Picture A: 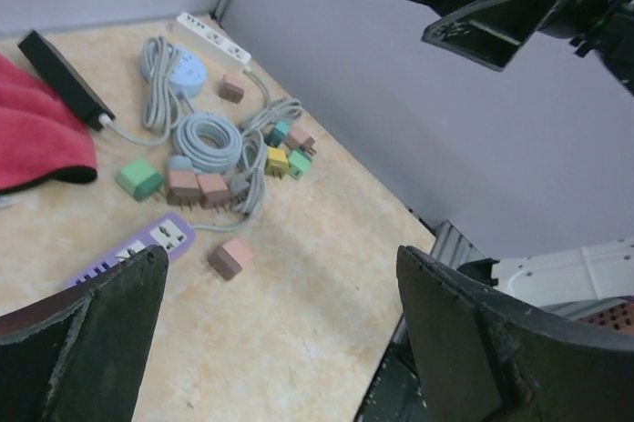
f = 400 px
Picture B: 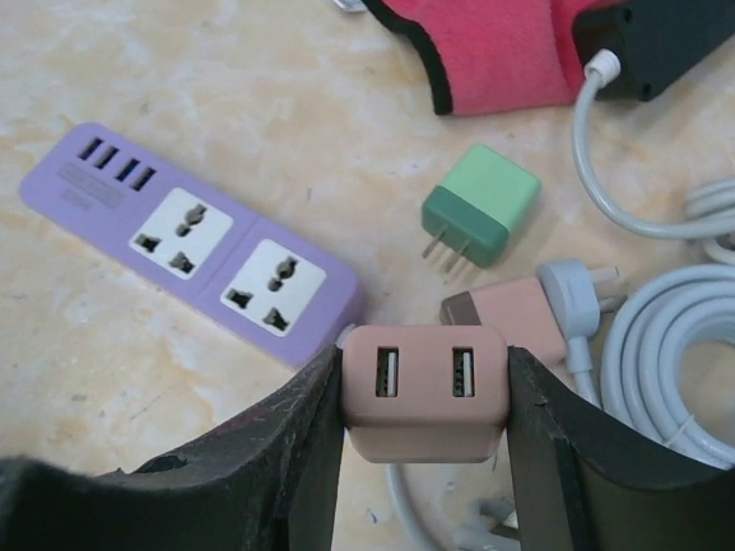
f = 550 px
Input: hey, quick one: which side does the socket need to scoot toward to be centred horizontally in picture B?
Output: right
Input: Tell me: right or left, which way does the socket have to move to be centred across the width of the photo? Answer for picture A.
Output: right
